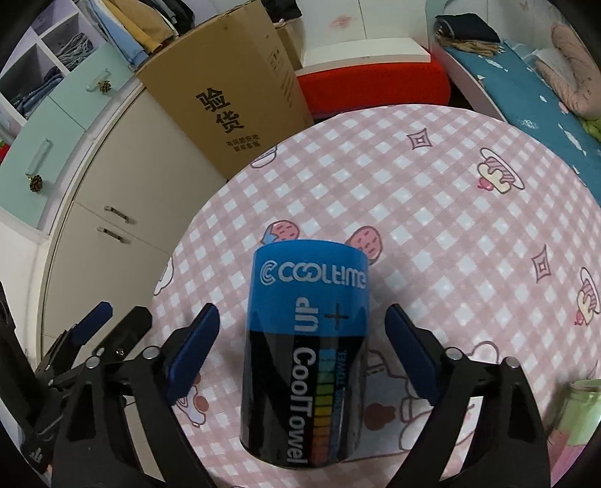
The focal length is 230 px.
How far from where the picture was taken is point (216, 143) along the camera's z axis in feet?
2.93

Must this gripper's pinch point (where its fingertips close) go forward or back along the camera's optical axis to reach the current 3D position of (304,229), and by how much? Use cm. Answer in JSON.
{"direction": "forward", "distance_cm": 5.2}

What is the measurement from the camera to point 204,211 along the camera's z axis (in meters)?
0.23

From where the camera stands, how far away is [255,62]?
21.36 inches

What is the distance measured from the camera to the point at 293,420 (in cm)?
7.0

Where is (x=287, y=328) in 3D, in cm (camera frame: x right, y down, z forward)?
(-0.5, 3.3, 8.6)

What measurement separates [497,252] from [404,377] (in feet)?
0.36

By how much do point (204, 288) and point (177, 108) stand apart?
33.16 inches

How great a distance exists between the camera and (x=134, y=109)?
561 mm

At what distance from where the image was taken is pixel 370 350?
0.13m

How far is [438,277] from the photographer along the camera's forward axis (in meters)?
0.14

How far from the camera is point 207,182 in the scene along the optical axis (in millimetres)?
1004

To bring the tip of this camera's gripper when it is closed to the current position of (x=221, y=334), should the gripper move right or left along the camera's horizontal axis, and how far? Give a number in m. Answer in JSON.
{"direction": "left", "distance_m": 0.064}

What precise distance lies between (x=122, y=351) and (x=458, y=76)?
1.32 metres

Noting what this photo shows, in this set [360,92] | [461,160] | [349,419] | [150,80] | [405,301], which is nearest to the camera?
[349,419]

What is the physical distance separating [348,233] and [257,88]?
2.354ft

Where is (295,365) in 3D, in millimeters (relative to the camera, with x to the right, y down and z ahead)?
(-2, 46, 80)

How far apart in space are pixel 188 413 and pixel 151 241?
713 mm

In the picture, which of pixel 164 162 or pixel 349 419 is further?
pixel 164 162

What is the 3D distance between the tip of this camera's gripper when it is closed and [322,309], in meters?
0.04

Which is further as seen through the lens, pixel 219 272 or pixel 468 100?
pixel 468 100

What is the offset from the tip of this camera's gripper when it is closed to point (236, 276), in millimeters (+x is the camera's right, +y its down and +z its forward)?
(-54, -10, 56)

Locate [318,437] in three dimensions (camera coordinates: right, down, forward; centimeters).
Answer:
(0.7, 7.5, 6.6)

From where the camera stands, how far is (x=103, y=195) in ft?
1.66

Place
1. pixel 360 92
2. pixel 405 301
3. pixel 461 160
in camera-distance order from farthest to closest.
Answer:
pixel 360 92
pixel 461 160
pixel 405 301

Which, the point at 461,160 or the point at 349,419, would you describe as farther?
the point at 461,160

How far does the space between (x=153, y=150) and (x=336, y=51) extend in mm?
1002
